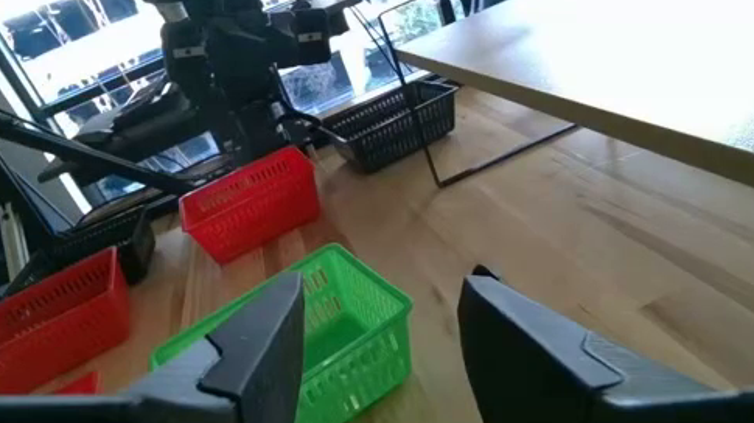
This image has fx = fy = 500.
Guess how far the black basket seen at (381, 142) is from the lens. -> 0.608 m
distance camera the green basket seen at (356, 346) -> 0.283 m
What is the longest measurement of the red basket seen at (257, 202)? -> 0.141 m
